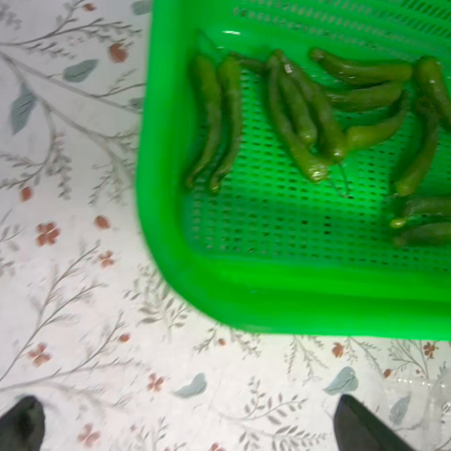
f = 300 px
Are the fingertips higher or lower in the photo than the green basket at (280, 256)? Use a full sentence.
The fingertips are lower in the photo.
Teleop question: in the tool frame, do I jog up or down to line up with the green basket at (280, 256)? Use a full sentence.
In the gripper's frame, the vertical direction toward the green basket at (280, 256) is down.
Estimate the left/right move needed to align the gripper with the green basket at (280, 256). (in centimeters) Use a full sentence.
Compared with the fingertips, the green basket at (280, 256) sits off to the side by 7.9cm to the right.
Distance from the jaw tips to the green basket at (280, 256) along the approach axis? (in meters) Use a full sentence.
The remaining forward travel before the fingers are even with the green basket at (280, 256) is 0.155m.
